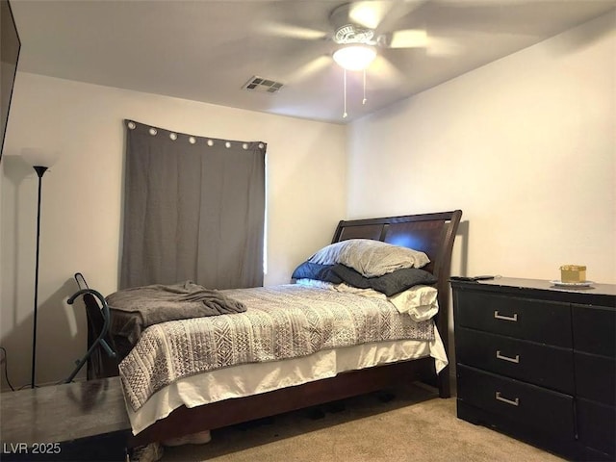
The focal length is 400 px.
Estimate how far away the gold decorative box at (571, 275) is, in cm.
206.7
